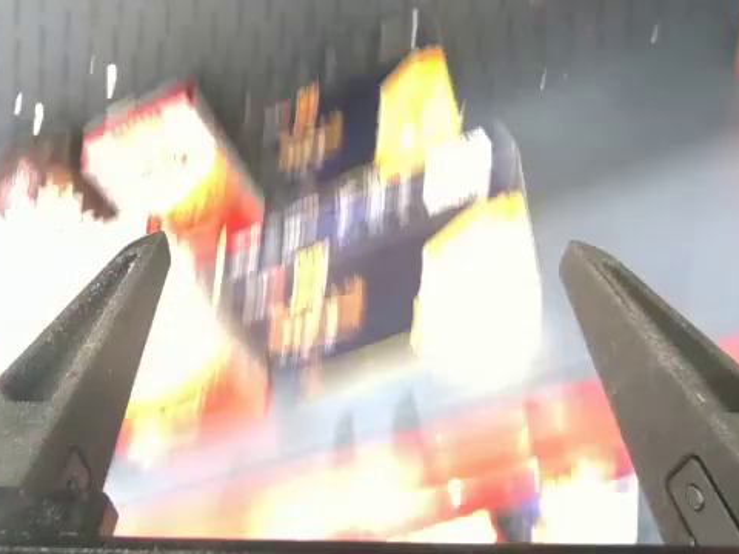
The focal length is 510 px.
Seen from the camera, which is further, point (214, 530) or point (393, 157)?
point (393, 157)

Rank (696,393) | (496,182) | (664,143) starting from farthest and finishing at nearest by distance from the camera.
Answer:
(664,143) → (496,182) → (696,393)

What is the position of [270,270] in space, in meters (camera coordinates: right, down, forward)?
(-0.052, -0.004, 0.259)

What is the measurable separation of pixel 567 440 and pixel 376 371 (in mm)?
112

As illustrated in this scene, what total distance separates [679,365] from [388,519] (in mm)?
235

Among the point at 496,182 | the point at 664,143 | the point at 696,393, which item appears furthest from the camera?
the point at 664,143

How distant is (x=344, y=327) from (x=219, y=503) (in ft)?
0.424

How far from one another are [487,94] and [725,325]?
0.273m

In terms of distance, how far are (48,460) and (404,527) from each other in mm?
257

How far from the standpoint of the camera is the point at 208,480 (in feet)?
0.984

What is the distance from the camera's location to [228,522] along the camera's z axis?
28.1 centimetres

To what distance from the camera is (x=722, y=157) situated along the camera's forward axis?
0.349m

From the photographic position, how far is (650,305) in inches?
3.98

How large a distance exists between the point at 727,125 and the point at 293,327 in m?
0.330

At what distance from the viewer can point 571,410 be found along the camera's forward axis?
0.892 feet

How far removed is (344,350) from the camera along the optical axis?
0.302 metres

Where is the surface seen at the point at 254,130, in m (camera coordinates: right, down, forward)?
(-0.103, -0.131, 0.442)

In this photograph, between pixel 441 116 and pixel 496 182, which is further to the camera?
pixel 441 116

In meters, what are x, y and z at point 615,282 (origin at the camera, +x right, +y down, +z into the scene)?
(0.051, 0.001, 0.110)

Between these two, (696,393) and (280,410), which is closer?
(696,393)

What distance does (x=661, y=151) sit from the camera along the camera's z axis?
373 millimetres

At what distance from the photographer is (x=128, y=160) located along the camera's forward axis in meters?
0.401

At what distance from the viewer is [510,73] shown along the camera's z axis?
0.449 m
